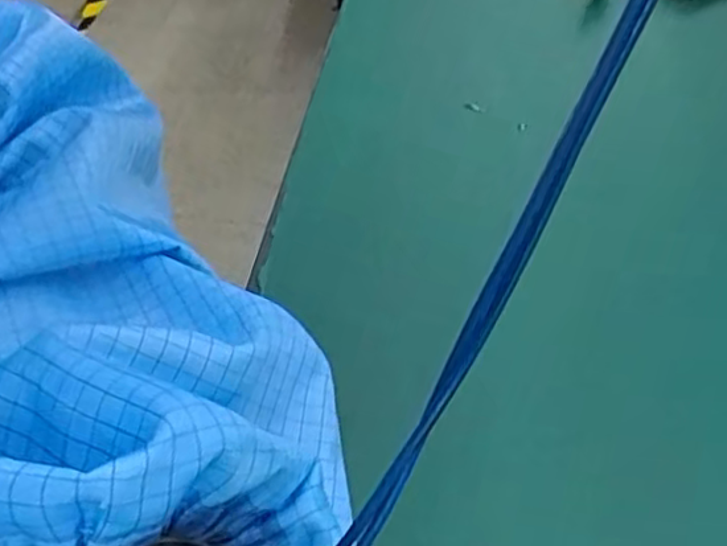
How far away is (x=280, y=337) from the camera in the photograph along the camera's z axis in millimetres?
207

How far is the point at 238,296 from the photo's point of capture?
0.212 metres

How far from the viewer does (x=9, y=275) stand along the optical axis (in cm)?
20.2

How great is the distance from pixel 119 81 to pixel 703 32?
295 mm

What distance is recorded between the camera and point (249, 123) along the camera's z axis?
165.5 centimetres

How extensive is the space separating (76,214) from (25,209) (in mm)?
12

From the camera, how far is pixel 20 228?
0.206 meters

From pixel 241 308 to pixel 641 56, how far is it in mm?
300

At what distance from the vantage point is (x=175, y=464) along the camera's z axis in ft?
0.443

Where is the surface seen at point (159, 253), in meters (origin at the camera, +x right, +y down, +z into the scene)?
(-0.057, -0.005, 0.224)

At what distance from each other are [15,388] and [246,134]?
1.540m

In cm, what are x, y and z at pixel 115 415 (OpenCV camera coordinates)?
(-4.5, 2.7, 14.5)

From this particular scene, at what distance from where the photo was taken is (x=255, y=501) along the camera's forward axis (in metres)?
0.164

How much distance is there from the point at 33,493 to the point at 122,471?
14 mm

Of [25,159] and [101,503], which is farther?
[25,159]

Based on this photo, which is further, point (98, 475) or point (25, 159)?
point (25, 159)

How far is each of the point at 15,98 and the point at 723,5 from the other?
345 millimetres

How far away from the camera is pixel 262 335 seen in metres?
0.202

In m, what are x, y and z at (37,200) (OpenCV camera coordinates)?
(-0.084, -0.018, 0.211)

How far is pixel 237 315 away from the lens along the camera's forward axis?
0.208m
